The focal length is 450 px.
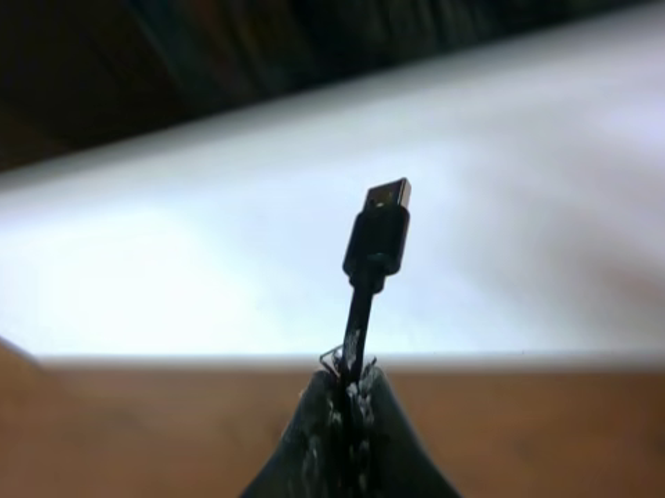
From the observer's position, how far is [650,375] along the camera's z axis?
48.8 centimetres

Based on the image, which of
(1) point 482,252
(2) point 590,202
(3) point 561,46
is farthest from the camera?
(1) point 482,252

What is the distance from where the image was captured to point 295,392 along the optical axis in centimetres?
64.9

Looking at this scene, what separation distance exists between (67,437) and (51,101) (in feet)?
1.93

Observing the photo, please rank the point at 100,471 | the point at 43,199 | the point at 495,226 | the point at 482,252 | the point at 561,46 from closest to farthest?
the point at 561,46
the point at 495,226
the point at 482,252
the point at 43,199
the point at 100,471

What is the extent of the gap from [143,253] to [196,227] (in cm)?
10.6

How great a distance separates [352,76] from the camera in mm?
367

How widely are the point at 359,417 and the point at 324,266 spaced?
1.284 feet

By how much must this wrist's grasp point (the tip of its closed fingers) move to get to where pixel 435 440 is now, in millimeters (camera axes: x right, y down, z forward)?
(122, 194, 437)

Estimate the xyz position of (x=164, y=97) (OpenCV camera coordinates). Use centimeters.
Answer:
(-15.6, -14.1, 41.7)

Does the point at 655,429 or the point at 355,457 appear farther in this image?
the point at 655,429

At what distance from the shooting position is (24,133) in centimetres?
49.0

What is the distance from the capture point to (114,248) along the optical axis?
0.53 m

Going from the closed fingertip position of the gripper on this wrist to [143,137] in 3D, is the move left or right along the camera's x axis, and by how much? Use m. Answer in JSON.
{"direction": "left", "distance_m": 0.191}

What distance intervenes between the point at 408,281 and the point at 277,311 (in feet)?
0.60

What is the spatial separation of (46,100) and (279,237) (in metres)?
0.27

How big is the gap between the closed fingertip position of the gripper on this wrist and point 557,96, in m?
0.28

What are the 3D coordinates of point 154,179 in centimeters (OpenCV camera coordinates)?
(-17.1, -6.7, 43.4)

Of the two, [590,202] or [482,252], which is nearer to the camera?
[590,202]

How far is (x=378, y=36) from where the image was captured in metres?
0.34

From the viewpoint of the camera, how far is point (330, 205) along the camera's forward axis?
1.300 feet

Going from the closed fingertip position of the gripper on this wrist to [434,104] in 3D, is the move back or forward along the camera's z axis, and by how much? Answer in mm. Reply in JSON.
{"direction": "forward", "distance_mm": 230}

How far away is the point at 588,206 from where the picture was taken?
33.5 centimetres

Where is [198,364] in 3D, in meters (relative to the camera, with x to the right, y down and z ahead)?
(-0.222, 0.193, 0.754)

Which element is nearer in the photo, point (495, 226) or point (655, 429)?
point (495, 226)

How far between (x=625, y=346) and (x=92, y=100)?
1.942 ft

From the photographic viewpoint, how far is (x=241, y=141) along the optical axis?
1.295 feet
